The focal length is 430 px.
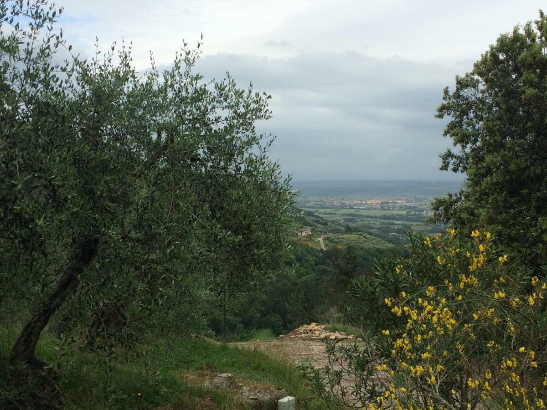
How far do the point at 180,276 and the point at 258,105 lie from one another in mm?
3356

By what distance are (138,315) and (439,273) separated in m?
4.36

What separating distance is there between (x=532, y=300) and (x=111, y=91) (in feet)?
22.0

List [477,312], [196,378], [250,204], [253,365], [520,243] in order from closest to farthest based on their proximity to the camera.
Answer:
[477,312], [250,204], [196,378], [253,365], [520,243]

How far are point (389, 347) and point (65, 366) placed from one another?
184 inches

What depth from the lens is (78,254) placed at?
6.46 meters

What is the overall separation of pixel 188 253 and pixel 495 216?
1495cm

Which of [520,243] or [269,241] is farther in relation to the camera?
[520,243]

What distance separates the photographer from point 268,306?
5534cm

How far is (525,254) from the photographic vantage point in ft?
51.8

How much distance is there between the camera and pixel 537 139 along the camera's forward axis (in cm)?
1712

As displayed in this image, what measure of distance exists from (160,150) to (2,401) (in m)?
4.41

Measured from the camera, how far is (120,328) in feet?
21.4

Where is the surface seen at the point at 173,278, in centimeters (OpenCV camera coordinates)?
(-131, 97, 568)

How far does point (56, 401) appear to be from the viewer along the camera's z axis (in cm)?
737

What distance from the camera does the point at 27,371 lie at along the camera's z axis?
290 inches

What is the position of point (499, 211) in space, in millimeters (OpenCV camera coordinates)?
(8965, 244, 17156)

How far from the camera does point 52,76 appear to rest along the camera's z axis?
6336mm

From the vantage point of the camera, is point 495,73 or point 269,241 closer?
point 269,241

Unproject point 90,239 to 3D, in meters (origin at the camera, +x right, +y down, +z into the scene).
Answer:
(-2.64, 0.50, 6.24)

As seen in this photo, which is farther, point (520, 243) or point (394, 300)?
point (520, 243)

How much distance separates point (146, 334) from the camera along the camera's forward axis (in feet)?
20.0

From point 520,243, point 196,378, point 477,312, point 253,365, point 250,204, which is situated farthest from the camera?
point 520,243
